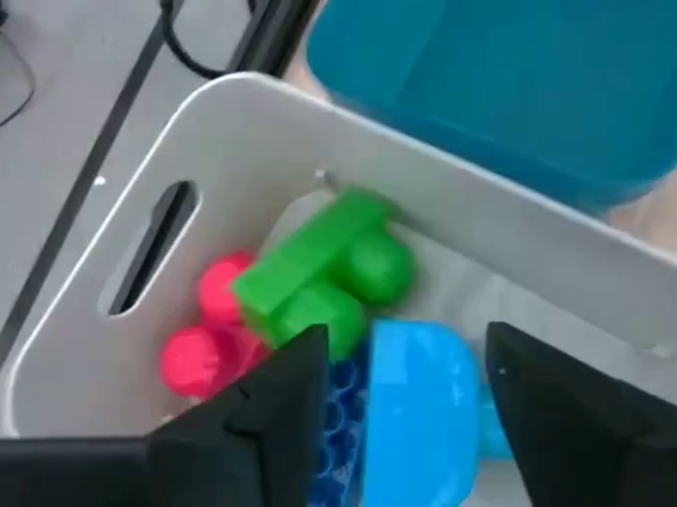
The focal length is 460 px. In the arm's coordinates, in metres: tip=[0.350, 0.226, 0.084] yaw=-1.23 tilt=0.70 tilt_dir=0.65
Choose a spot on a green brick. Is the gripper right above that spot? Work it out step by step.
Green brick: at (325, 268)
Where the gripper would land: (424, 353)
Error right in the picture ≈ -0.034 m
Error up in the picture ≈ 0.031 m
Picture right, in the arm's axes = (cos(yaw), sin(yaw)) = (cos(-1.23), sin(-1.23)) = (0.334, -0.942)
Picture up, in the arm's axes = (-sin(yaw), cos(yaw)) = (0.942, 0.334)
Move = error right × picture right + error up × picture up = -0.034 × (0.334, -0.942) + 0.031 × (0.942, 0.334) = (0.018, 0.042) m
Goal = tip + move = (0.350, 0.226) + (0.018, 0.042) = (0.368, 0.268) m
Length of the move = √(0.018² + 0.042²) = 0.046 m
Lined up (within 0.02 m)? 0.046 ≥ 0.02, so no
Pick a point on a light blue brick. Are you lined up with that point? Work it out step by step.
Light blue brick: at (418, 387)
Where the gripper would land: (424, 353)
Error right in the picture ≈ -0.003 m
Error up in the picture ≈ -0.011 m
Picture right, in the arm's axes = (cos(yaw), sin(yaw)) = (cos(-1.23), sin(-1.23)) = (0.334, -0.942)
Picture up, in the arm's axes = (-sin(yaw), cos(yaw)) = (0.942, 0.334)
Move = error right × picture right + error up × picture up = -0.003 × (0.334, -0.942) + (-0.011) × (0.942, 0.334) = (-0.011, -0.001) m
Goal = tip + move = (0.350, 0.226) + (-0.011, -0.001) = (0.339, 0.225) m
Length of the move = √((-0.011)² + (-0.001)²) = 0.011 m
Lined up (within 0.02 m)? 0.011 < 0.02, so yes
